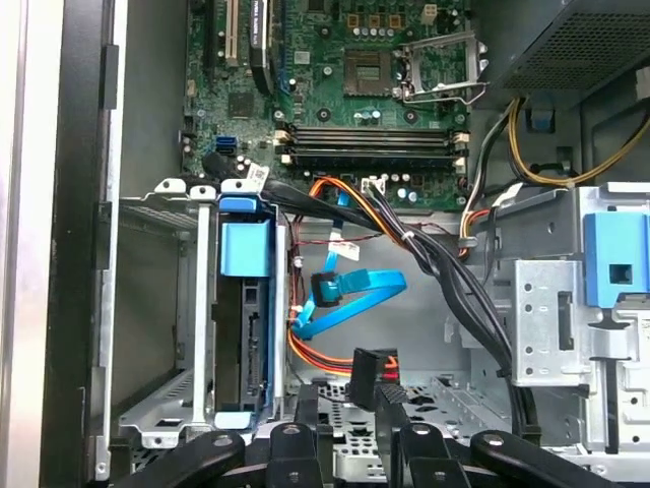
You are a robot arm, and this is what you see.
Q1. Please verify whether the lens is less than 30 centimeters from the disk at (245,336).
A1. Yes.

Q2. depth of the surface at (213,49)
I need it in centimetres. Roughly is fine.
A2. 34 centimeters.

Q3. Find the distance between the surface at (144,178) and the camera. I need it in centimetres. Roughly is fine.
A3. 25 centimeters.

